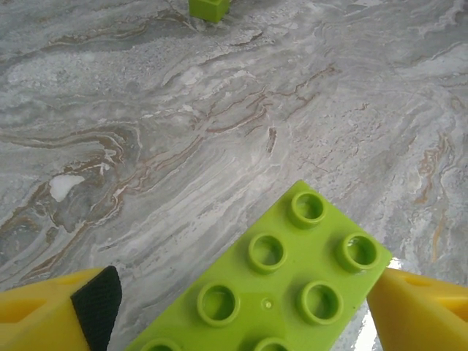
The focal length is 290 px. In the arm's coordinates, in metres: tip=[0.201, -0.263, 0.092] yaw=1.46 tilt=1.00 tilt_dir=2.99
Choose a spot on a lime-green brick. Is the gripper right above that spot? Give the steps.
Lime-green brick: at (281, 289)
Going straight down, the gripper lands at: (241, 283)
Offset right in the image ≈ 0.008 m
Offset up in the image ≈ -0.006 m
Image right, in the arm's axes = (cos(yaw), sin(yaw)) = (cos(1.46), sin(1.46)) = (0.111, 0.994)
Image up, in the arm's axes = (-sin(yaw), cos(yaw)) = (-0.994, 0.111)
Move = offset right · image right + offset up · image up = 0.008 · (0.111, 0.994) + (-0.006) · (-0.994, 0.111) = (0.007, 0.007) m
Goal = tip + move = (0.201, -0.263) + (0.007, 0.007) = (0.208, -0.256) m
Length of the move = √(0.007² + 0.007²) = 0.010 m
Lined up (within 0.02 m)? 0.010 < 0.02, so yes
